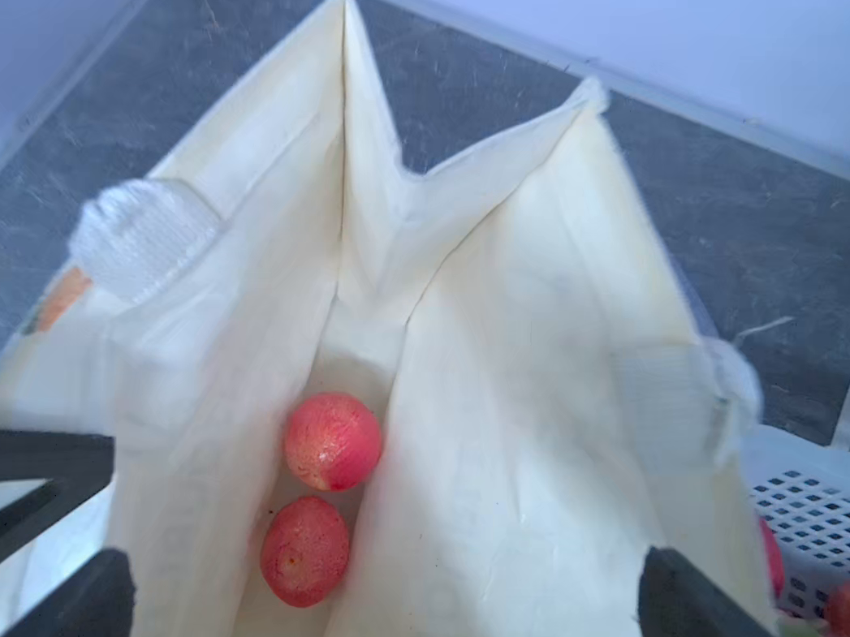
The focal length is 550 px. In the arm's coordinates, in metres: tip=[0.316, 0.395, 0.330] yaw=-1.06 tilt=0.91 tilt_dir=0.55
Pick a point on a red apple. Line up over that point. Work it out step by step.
Red apple: at (335, 431)
Where the gripper would land: (397, 557)
Error right in the image ≈ -0.036 m
Error up in the image ≈ 0.063 m
Image right, in the arm's axes = (cos(yaw), sin(yaw)) = (cos(-1.06), sin(-1.06)) = (0.489, -0.872)
Image up, in the arm's axes = (-sin(yaw), cos(yaw)) = (0.872, 0.489)
Move = error right × image right + error up × image up = -0.036 × (0.489, -0.872) + 0.063 × (0.872, 0.489) = (0.037, 0.062) m
New position = tip + move = (0.316, 0.395) + (0.037, 0.062) = (0.353, 0.457) m
Distance to move = √(0.037² + 0.062²) = 0.072 m
Lined up before the move (within 0.02 m)? 0.072 ≥ 0.02, so no
